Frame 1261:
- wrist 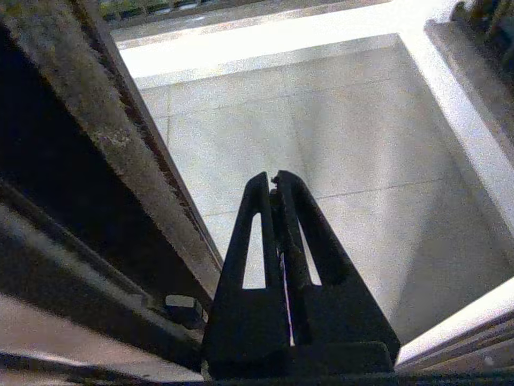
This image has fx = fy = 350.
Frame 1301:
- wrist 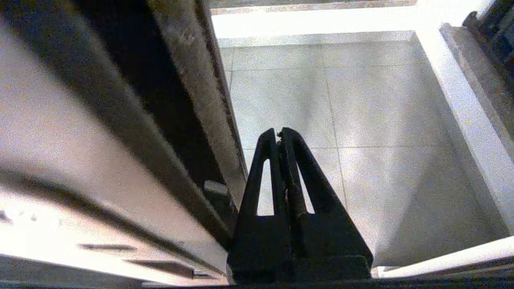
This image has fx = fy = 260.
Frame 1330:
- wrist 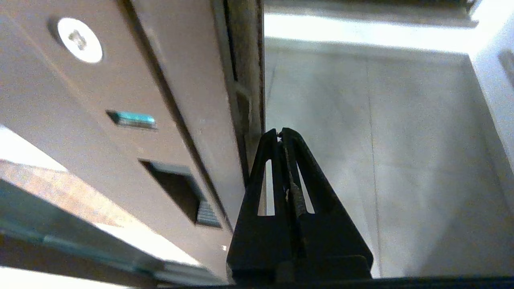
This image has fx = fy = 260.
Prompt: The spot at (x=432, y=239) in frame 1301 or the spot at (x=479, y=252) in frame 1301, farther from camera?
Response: the spot at (x=432, y=239) in frame 1301

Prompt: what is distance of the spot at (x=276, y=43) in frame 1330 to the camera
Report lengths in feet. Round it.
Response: 6 feet

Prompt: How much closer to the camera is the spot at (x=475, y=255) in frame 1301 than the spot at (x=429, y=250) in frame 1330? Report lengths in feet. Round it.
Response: 2 feet

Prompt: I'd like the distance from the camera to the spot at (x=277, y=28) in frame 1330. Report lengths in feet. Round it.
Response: 6 feet

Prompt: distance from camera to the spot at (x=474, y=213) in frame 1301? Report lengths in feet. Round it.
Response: 4 feet

